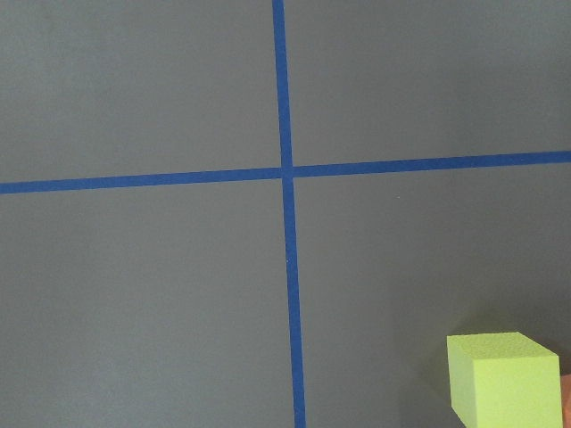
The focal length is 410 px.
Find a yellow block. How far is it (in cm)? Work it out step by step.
Position in the image: (504, 381)
Edge pixels: (450, 384), (559, 378)
Apparent size = sqrt((559 - 450)^2 + (384 - 378)^2) = 109 px
Physical size: about 8.2 cm
Distance = focal length * physical size / apparent size = 410 * 8.2 / 109 = 30.8 cm
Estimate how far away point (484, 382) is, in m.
0.29
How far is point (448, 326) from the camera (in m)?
0.36
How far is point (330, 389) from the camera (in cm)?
36.5
